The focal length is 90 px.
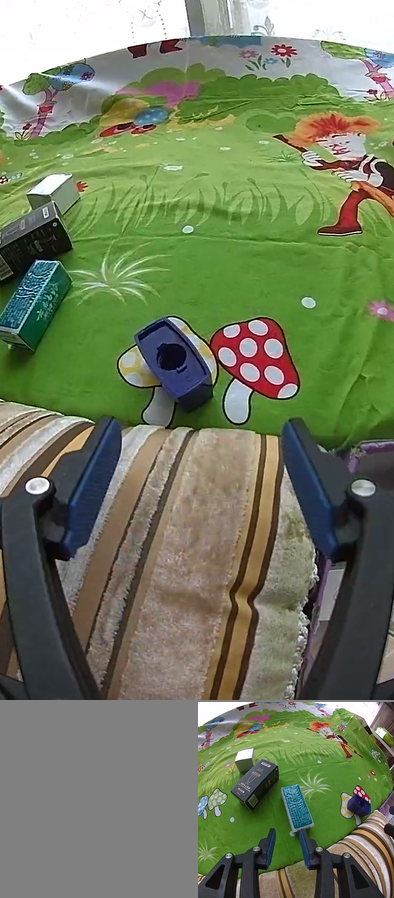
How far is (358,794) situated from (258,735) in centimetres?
37.1

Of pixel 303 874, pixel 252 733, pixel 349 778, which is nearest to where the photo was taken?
pixel 303 874

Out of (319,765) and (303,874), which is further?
(319,765)

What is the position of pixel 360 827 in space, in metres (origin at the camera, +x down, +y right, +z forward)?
(0.052, 0.132, 0.153)

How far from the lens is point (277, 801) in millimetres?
167

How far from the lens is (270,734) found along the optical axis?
0.276 meters

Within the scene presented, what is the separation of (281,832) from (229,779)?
0.169 metres

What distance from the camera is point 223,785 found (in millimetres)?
167

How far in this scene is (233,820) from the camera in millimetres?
141

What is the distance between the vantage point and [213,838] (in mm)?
118

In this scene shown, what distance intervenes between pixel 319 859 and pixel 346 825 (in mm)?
119

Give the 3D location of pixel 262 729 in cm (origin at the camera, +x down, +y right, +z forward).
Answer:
(-29.4, -12.8, 29.0)

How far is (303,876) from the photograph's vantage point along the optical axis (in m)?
0.090

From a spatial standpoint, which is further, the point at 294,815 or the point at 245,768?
the point at 245,768

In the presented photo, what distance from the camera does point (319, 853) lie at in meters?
0.072

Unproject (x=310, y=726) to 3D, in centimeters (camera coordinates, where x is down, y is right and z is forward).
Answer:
(-31.7, 7.1, 31.6)

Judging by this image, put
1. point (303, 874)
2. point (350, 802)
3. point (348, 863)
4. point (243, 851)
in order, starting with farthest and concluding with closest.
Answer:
point (350, 802) > point (243, 851) > point (303, 874) > point (348, 863)

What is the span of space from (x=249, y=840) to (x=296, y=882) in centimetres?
9.9

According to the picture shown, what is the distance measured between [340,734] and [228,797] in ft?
1.562

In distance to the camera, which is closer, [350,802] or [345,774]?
[350,802]

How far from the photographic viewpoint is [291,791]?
5.75 inches

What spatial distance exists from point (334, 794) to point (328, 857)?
0.143 m

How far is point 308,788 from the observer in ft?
0.603
